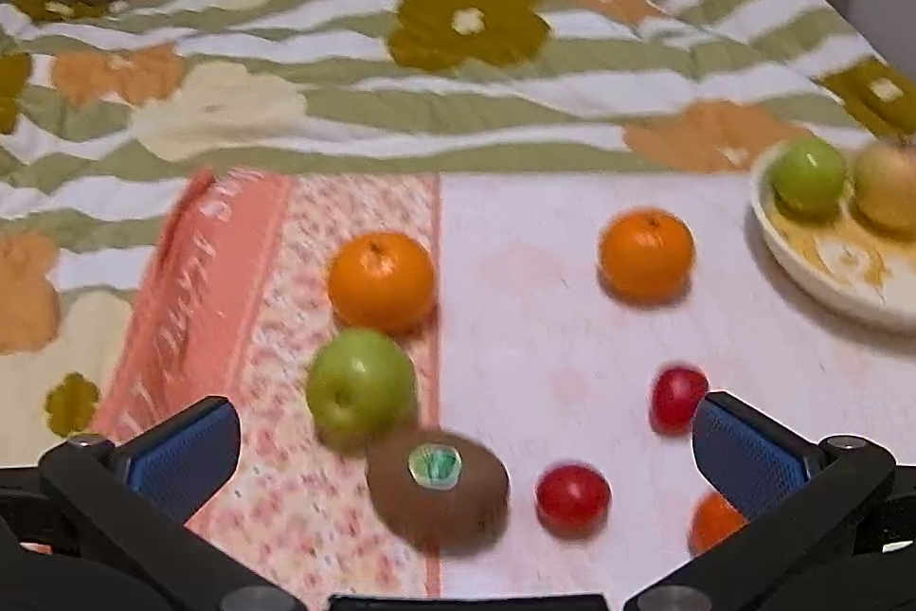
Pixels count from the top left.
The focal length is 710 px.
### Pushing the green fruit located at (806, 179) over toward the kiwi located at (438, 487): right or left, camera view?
left

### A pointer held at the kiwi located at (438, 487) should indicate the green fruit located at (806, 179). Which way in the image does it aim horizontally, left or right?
right

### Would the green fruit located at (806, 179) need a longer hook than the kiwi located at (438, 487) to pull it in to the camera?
yes

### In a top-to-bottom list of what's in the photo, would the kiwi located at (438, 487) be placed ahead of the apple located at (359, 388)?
no

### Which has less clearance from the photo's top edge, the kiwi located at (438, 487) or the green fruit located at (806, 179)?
the green fruit

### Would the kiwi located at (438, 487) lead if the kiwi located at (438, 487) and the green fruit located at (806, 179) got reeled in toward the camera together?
yes

